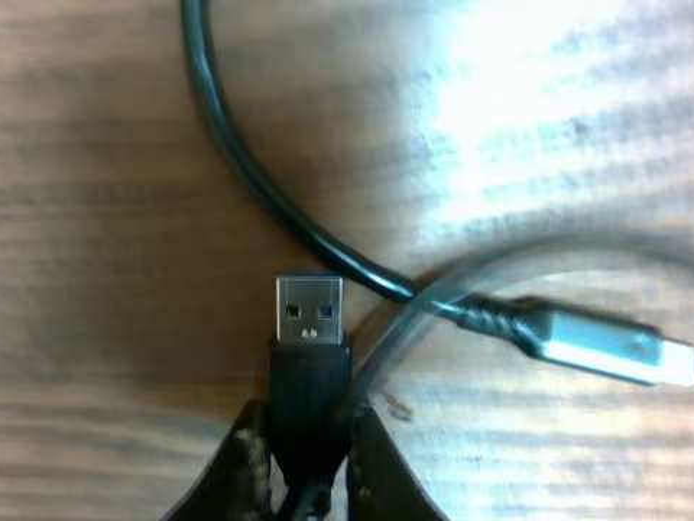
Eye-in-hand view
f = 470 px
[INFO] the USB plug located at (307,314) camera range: 0.08 m
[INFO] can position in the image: No can in this image
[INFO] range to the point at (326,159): 0.09 m
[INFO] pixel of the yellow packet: No yellow packet in this image
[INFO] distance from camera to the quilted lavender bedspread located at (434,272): Not in view
